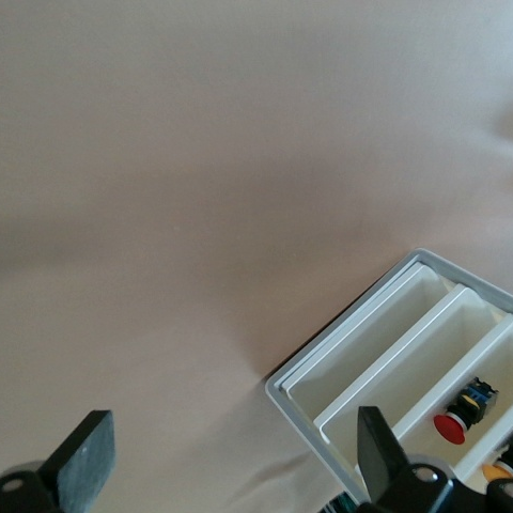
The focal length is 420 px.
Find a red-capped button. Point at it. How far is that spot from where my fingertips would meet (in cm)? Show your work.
Where the fingertips would meet: at (238, 417), depth ≈ 16.4 cm
Red-capped button: at (449, 428), depth ≈ 45.3 cm
Forward = object depth − fingertip depth = 45.3 − 16.4 = 28.9 cm
Right of the fingertips ≈ 21.5 cm
Down from the fingertips ≈ 12.2 cm
Total distance = √(forward² + right² + down²) = √(28.9² + 21.5² + 12.2²) = 38.0 cm
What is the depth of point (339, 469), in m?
0.43
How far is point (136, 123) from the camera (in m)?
0.29
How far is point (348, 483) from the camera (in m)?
0.42
